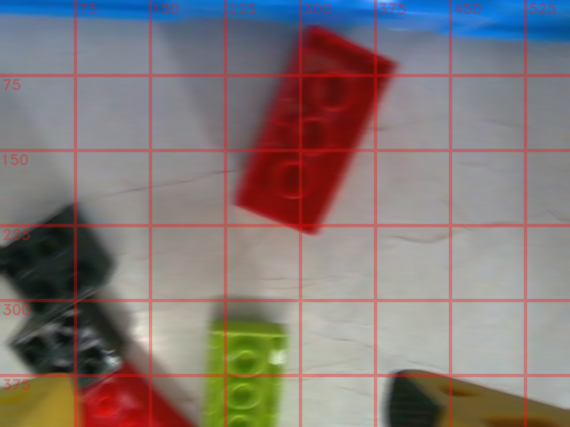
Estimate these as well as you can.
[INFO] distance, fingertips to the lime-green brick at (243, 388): 11 cm
